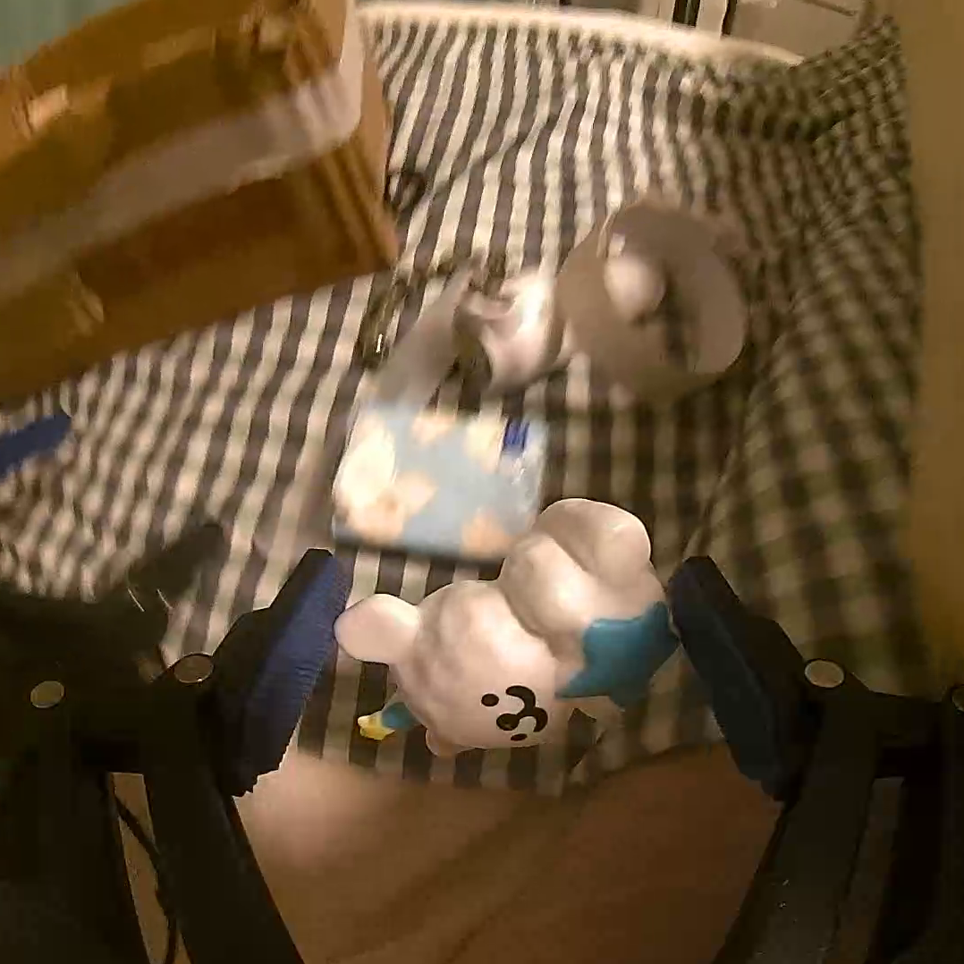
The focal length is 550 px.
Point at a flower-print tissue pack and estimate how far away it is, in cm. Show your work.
Location: (428, 482)
Opposite edges: (338, 471), (540, 494)
Apparent span = √((540 − 338)² + (494 − 471)²) = 203 px
True span ≈ 7.2 cm
Depth = focal length × true span ÷ apparent span = 550 × 7.2 ÷ 203 = 19.5 cm
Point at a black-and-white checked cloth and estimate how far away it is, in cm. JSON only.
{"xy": [522, 126], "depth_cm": 31.7}
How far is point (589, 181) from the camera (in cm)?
30.9
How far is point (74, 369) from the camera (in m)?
0.238
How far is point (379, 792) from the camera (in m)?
0.151
